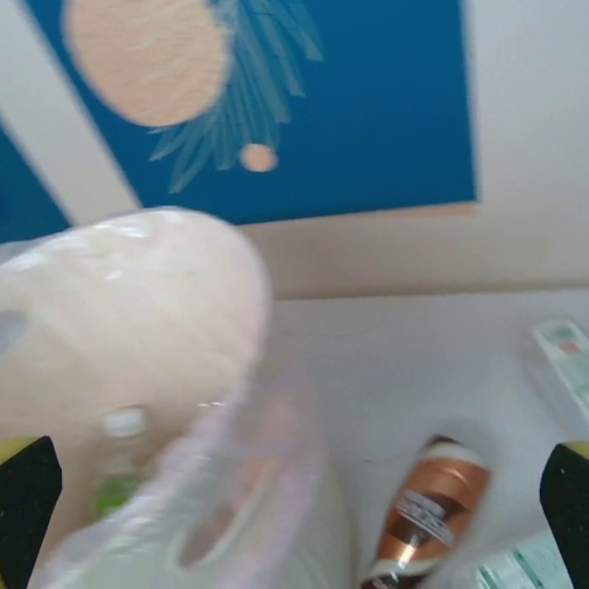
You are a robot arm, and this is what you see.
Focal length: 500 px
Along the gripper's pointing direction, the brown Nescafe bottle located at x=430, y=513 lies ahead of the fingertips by 19.1 cm.
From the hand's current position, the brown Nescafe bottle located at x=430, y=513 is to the right.
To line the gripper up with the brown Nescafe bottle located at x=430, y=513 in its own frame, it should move 10.3 cm to the right and 25.3 cm down.
